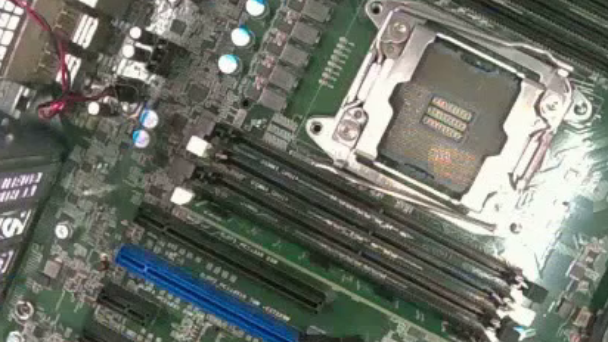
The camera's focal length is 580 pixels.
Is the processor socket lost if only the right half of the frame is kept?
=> no
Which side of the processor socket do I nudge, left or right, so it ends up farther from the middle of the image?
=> left
